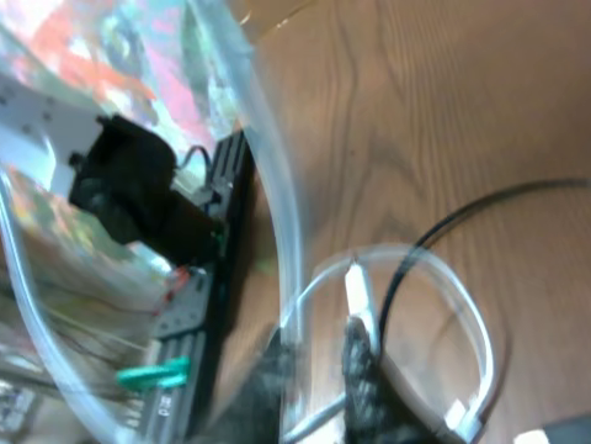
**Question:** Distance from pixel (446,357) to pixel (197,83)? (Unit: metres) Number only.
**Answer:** 0.856

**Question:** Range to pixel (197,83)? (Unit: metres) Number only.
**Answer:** 0.927

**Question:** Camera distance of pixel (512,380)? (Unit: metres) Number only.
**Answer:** 0.213

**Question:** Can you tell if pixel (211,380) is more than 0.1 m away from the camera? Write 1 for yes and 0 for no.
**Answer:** 1

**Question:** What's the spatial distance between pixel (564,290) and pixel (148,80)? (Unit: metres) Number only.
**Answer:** 0.940

